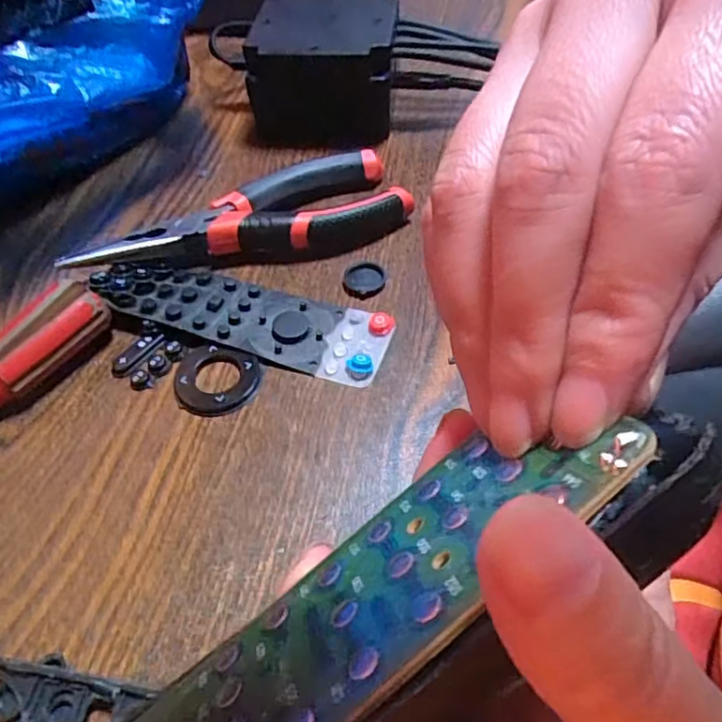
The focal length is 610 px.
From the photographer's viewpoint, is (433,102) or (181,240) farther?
(433,102)

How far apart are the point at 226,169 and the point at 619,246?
0.904 feet

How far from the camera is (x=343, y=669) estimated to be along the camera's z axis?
9.0 cm

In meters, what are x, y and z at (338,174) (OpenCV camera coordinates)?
(-0.011, -0.092, 0.302)

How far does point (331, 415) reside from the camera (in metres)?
0.230

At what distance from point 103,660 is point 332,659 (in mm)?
121

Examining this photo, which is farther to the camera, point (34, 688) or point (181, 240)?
point (181, 240)

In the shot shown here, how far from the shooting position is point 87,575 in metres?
0.197

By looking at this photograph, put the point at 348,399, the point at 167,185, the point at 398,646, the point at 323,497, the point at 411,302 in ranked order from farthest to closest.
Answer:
the point at 167,185
the point at 411,302
the point at 348,399
the point at 323,497
the point at 398,646

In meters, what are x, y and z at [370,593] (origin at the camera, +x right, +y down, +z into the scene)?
(0.002, 0.038, 0.100)

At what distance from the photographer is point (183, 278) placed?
0.274 m

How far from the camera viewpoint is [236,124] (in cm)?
35.3

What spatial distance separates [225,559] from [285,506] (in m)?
0.026

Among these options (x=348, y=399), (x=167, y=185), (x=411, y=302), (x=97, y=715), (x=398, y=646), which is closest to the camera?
(x=398, y=646)

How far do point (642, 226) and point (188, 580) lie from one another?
169mm

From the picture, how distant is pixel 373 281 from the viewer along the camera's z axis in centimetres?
26.9

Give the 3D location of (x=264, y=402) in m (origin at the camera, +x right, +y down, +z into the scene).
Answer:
(-0.037, 0.016, 0.235)

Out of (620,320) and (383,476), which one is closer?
(620,320)

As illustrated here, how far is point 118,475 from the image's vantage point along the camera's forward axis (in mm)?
218

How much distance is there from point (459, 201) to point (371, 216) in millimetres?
178

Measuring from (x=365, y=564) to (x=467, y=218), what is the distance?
6.3cm

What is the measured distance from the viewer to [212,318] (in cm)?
25.4

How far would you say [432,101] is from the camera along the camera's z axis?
0.352 m
